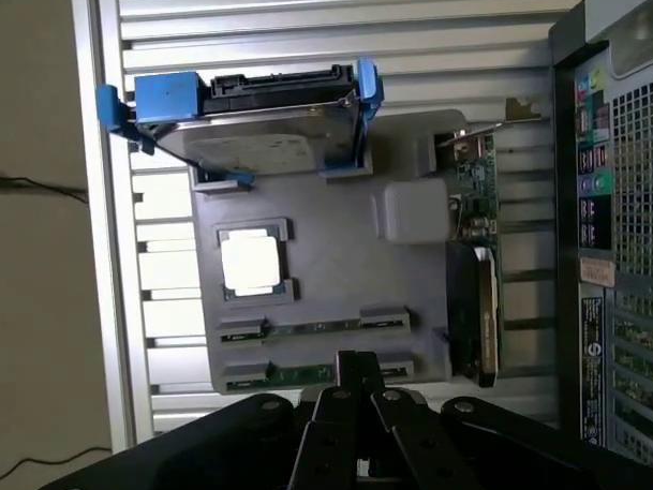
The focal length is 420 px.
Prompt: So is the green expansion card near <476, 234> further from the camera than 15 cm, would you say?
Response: yes

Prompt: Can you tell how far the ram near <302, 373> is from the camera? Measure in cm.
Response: 32 cm

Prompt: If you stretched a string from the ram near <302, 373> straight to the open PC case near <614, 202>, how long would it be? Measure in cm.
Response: 25 cm

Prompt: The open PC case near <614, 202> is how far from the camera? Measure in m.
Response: 0.27 m

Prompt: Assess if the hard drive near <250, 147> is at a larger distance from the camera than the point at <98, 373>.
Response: no

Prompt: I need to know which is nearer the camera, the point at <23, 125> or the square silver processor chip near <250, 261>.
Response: the square silver processor chip near <250, 261>

